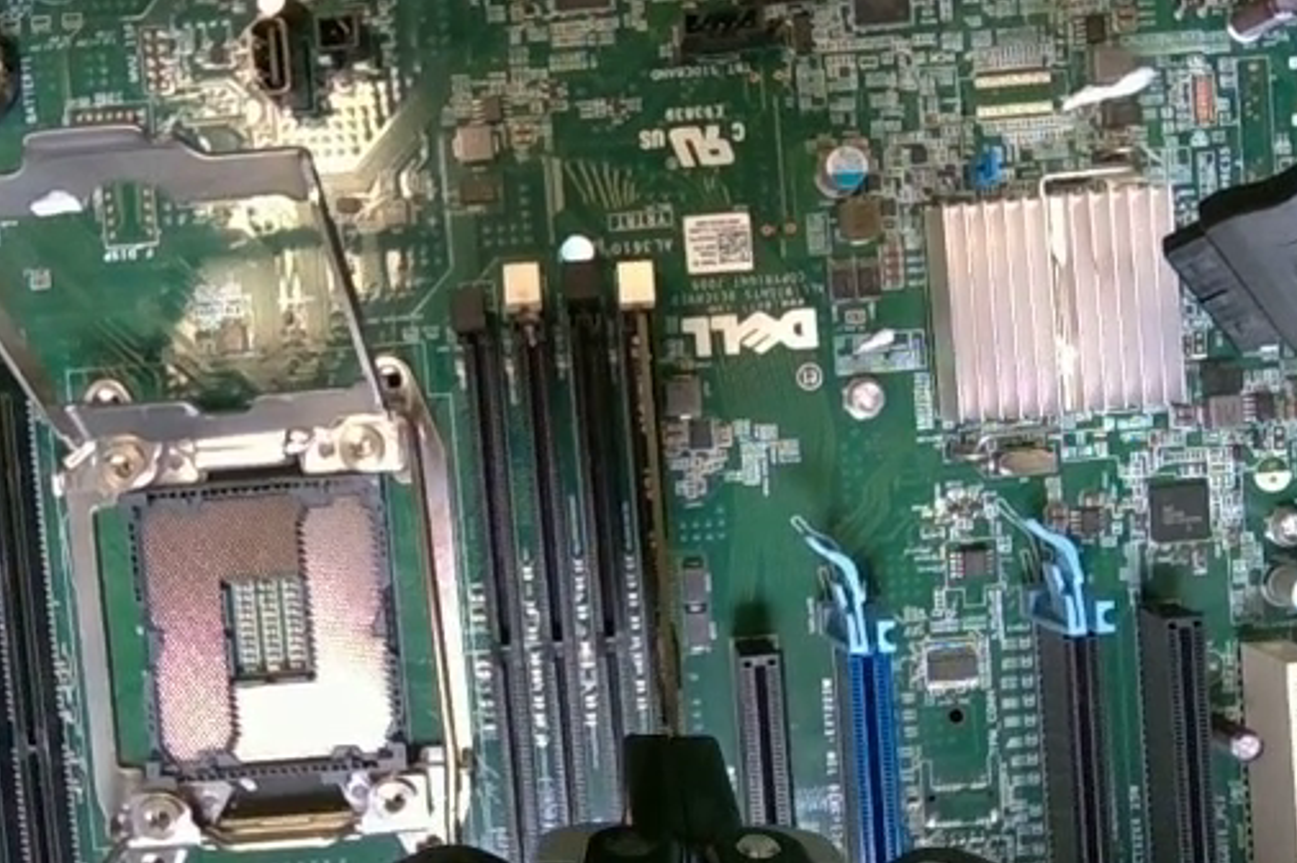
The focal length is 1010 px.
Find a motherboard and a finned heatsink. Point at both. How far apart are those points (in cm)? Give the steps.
Motherboard: pixel (404, 342), depth ≈ 20.2 cm
Finned heatsink: pixel (1054, 286), depth ≈ 19.1 cm
Offset in the image plane ≈ 12.5 cm
Depth offset = 20.2 - 19.1 = 1.1 cm
Total distance = √(offset in the image plane² + depth offset²) = √(12.5² + 1.1²) = 12.5 cm
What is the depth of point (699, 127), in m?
0.20
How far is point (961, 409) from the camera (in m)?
0.19
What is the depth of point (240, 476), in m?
0.20
